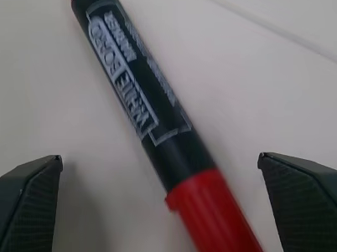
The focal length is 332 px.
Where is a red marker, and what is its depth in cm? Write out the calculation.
Location: (166, 131)
Edge pixels: (143, 147), (190, 121)
Span in pixels = √((190 − 143)² + (147 − 121)²) = 54 px
Physical span ≈ 1.8 cm
Distance = focal length × physical span / span in pixels = 332 × 1.8 / 54 = 11.1 cm
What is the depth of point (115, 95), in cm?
12.8
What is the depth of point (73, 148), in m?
0.12
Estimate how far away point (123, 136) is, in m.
0.12
